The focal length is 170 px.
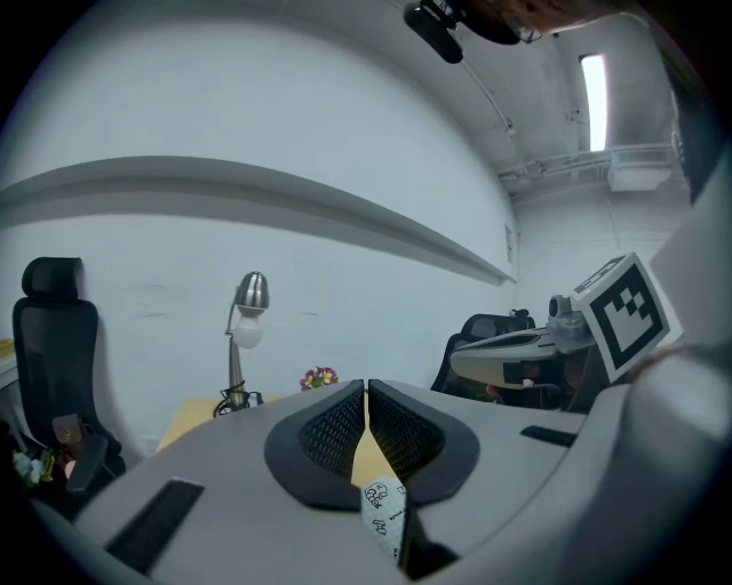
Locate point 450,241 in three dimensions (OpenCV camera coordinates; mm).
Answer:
(602, -365, 1117)

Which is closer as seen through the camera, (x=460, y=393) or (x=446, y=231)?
(x=460, y=393)

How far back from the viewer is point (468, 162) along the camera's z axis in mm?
1379

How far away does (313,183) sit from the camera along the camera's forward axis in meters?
0.576

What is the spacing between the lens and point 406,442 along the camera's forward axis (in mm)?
68

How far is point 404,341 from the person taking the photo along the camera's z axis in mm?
1056

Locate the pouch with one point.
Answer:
[383,513]

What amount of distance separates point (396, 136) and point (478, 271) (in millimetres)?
1564

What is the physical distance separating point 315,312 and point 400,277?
55.3 cm

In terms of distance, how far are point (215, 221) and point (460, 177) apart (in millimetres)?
1746

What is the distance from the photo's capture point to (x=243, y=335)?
247mm

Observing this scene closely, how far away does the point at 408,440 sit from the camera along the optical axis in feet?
0.219

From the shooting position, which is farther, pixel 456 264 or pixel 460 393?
pixel 456 264

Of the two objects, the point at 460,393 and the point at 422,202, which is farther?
the point at 422,202

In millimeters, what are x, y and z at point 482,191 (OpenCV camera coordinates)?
(1298, -1129, 1529)

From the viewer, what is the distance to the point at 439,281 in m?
1.263

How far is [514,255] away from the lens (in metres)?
2.281

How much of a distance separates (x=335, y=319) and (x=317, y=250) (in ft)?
1.073
